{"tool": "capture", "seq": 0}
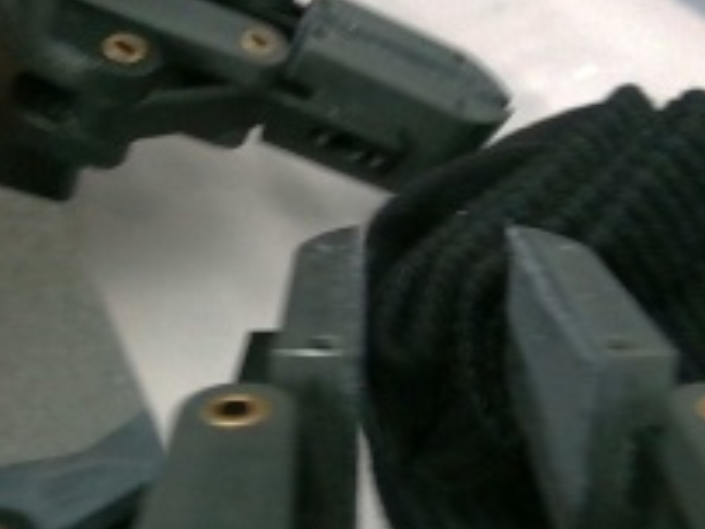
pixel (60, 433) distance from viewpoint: 15.5cm
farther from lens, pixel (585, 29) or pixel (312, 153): pixel (585, 29)
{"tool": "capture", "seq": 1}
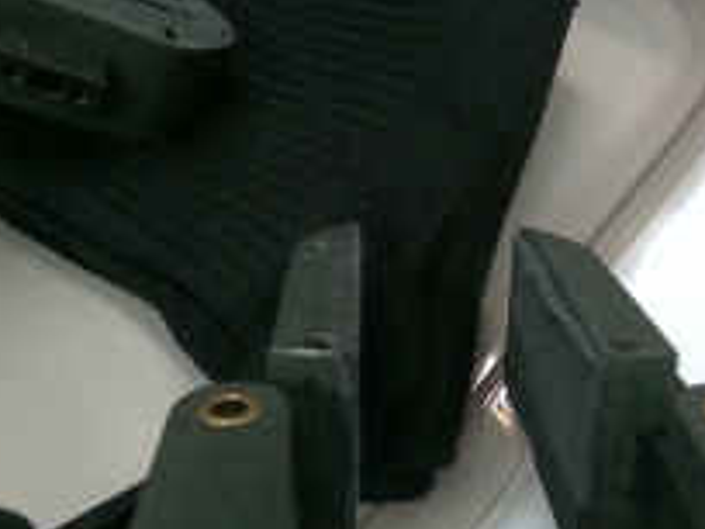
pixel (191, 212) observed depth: 12.3cm
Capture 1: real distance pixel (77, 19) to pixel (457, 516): 9.6cm
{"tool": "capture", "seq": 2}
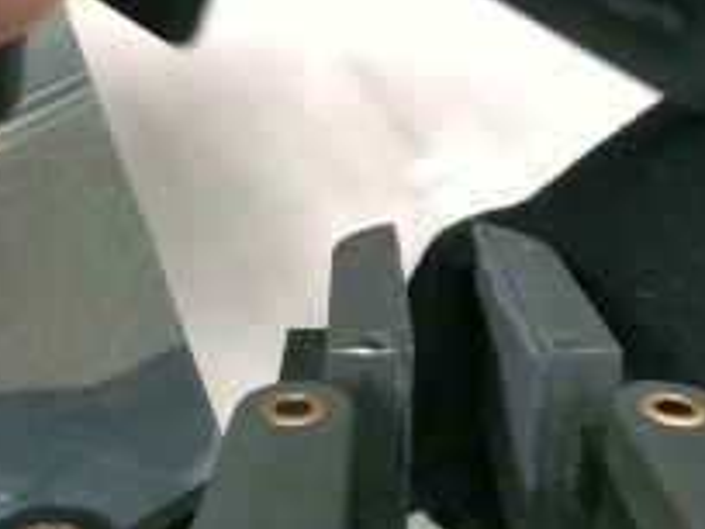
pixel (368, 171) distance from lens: 17.5cm
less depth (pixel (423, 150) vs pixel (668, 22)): pixel (668, 22)
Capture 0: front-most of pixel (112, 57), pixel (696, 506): pixel (696, 506)
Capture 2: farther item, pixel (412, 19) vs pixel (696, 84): pixel (412, 19)
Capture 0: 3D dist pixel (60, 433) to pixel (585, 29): 14.5cm
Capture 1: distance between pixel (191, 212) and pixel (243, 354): 3.1cm
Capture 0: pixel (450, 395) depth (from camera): 9.9cm
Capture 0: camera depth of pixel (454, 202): 11.5cm
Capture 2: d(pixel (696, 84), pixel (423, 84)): 10.4cm
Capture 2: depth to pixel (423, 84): 18.7cm
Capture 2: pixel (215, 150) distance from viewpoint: 18.8cm
